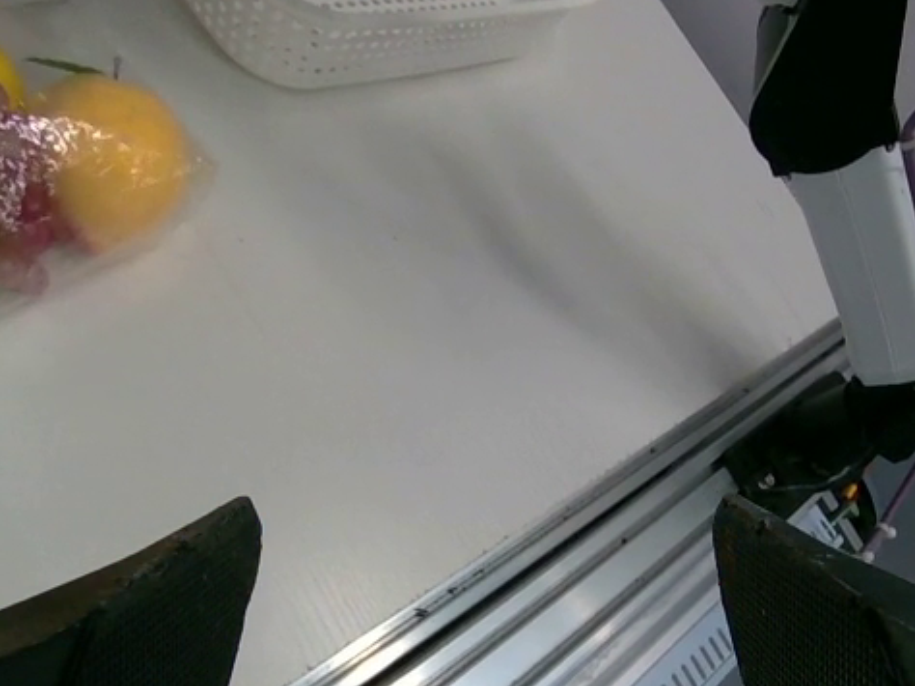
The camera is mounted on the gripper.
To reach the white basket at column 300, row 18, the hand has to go left.
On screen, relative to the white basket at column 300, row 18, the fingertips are lower.
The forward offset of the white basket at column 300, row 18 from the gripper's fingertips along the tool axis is 37.6 centimeters.
